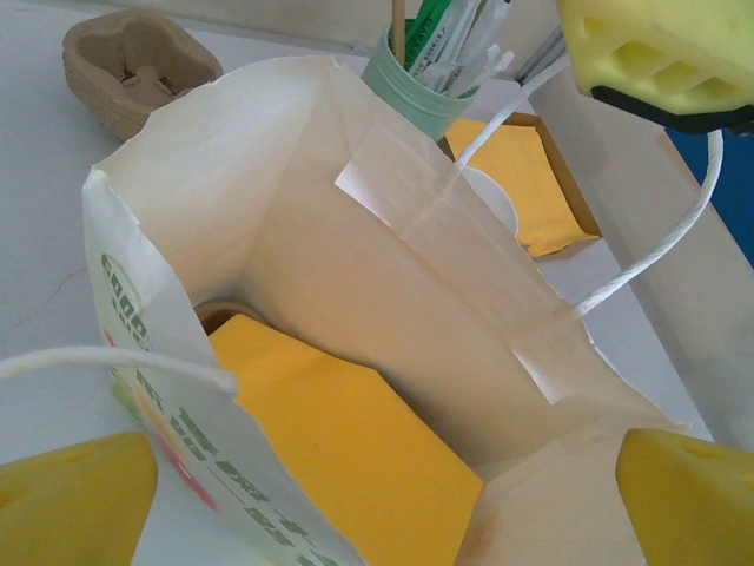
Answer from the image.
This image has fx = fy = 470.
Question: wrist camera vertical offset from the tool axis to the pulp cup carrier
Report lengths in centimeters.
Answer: Up 6.4 cm

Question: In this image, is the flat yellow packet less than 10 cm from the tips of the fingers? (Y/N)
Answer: N

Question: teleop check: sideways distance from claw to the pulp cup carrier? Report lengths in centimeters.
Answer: Left 22.1 cm

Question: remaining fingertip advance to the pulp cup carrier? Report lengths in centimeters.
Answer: 38.1 cm

